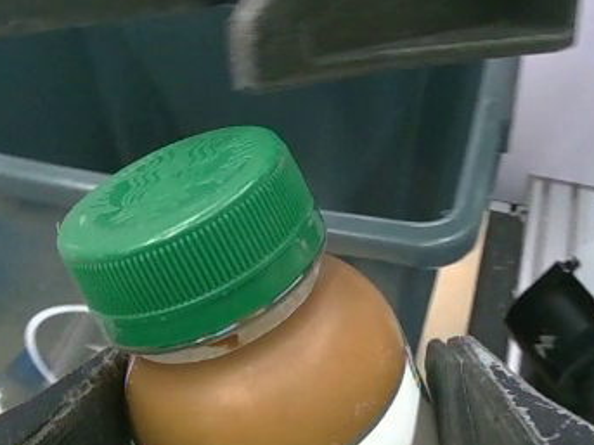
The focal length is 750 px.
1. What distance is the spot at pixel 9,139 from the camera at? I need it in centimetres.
The camera is 48.5 cm from the spot at pixel 9,139.
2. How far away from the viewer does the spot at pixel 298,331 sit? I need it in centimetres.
Looks like 12.4 cm.
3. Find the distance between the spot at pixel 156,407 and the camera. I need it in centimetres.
Maybe 12.7 cm.
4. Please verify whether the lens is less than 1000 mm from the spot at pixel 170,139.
Yes.
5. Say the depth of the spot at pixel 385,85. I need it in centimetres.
Close to 52.8 cm.
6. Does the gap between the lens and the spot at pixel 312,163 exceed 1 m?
No.
